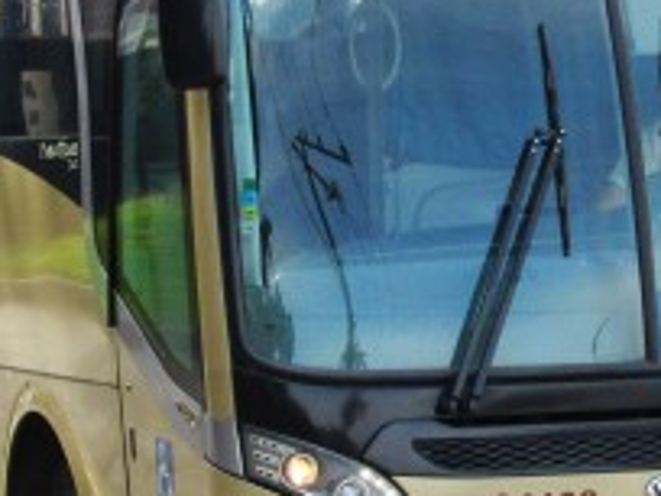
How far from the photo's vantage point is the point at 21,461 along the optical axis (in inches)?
450

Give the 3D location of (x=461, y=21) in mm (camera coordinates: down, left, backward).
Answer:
(-640, -370, -9514)

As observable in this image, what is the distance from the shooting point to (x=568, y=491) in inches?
358

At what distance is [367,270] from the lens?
9195 millimetres

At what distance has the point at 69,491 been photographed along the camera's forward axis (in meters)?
11.0

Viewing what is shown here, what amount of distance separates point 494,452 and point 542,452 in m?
0.14

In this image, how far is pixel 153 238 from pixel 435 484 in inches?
52.1

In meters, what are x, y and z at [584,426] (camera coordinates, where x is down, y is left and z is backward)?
(0.48, -0.69, -9.13)

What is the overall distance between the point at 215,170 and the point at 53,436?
2.07 metres

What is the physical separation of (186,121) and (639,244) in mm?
1317

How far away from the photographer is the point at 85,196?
10499 mm

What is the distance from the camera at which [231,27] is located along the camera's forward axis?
943cm

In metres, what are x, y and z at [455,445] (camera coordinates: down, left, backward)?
(0.53, -0.33, -9.04)

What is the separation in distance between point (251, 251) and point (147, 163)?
2.59 ft

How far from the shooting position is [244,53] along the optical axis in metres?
9.41

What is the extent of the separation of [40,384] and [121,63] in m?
1.30

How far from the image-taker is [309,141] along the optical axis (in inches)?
368

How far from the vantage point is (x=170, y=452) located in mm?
9589
